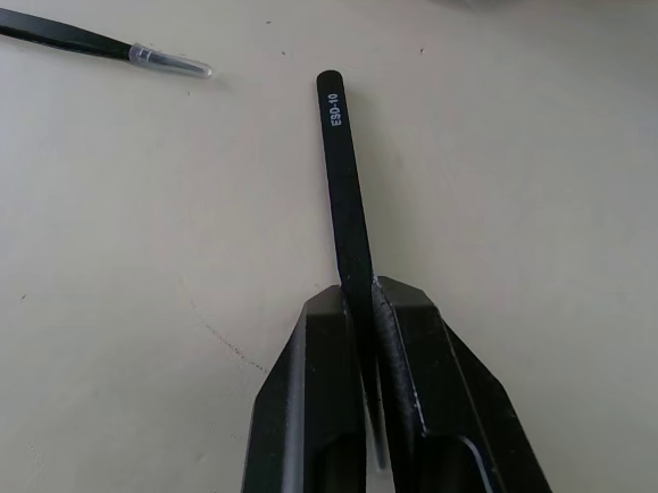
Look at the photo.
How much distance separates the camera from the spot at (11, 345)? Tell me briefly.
The distance between the lens and the spot at (11, 345) is 0.096 m.
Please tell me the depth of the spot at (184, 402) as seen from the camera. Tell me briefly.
The spot at (184, 402) sits 0.092 m from the camera.
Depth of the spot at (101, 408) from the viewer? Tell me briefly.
The distance between the lens and the spot at (101, 408) is 0.091 m.
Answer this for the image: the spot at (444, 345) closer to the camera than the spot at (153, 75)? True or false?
True
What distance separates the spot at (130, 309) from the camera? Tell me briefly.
The camera sees the spot at (130, 309) at a depth of 0.100 m.
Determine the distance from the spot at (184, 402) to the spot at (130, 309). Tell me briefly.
Measured point to point, the spot at (184, 402) and the spot at (130, 309) are 0.025 m apart.
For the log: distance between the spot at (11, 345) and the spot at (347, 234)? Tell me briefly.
The spot at (11, 345) and the spot at (347, 234) are 0.080 m apart.
